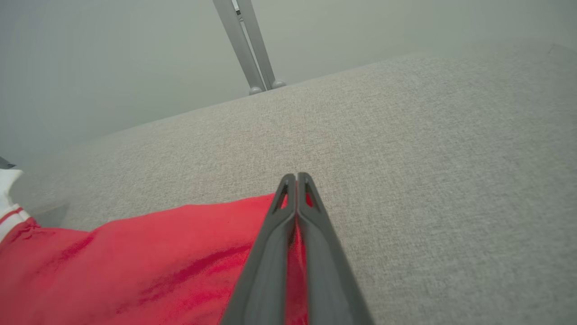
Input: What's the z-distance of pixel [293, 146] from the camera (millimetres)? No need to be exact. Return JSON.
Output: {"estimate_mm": 212}
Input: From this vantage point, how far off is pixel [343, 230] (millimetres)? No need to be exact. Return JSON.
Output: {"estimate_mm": 146}
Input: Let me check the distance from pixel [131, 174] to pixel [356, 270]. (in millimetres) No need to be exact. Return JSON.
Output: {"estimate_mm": 251}
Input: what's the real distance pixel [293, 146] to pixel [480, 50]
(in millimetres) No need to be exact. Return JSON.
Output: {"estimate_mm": 261}
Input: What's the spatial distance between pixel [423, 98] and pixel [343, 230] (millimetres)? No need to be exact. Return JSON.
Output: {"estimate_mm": 161}
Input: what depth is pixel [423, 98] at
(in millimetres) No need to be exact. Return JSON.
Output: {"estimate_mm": 217}
